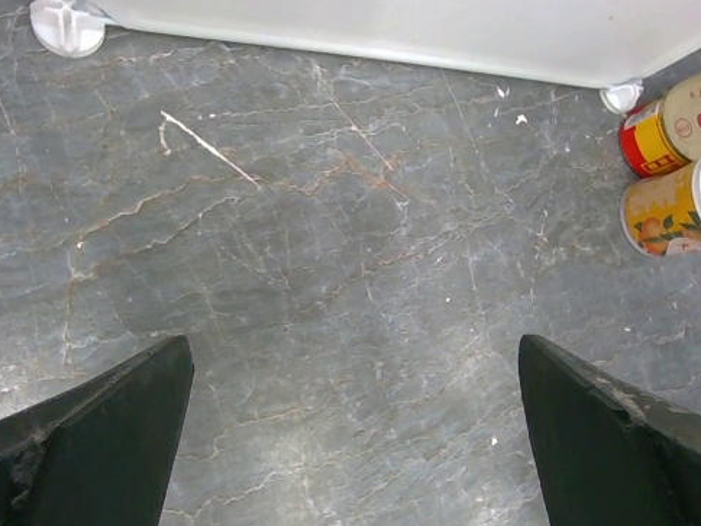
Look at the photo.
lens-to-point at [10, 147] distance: 28.7cm
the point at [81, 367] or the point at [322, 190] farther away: The point at [322, 190]
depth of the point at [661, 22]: 35.7cm
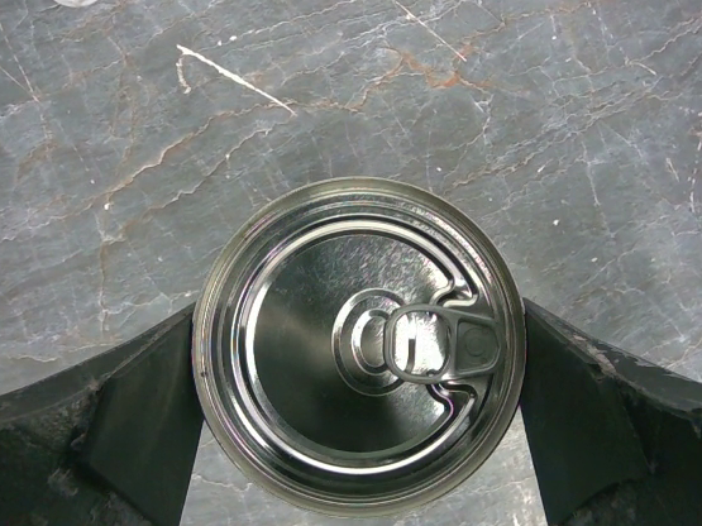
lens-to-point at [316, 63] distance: 24.3cm
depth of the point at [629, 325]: 23.4cm
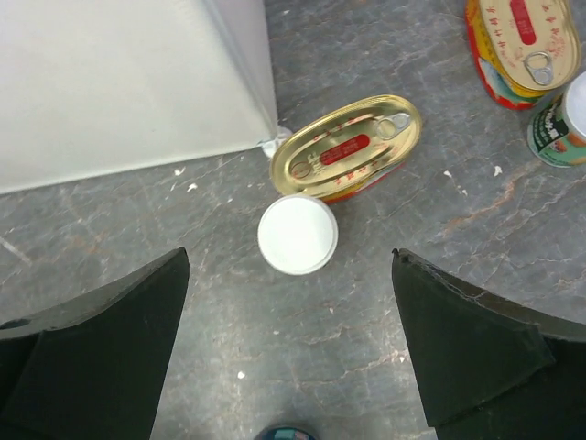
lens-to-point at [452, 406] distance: 9.5cm
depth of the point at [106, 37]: 19.4cm
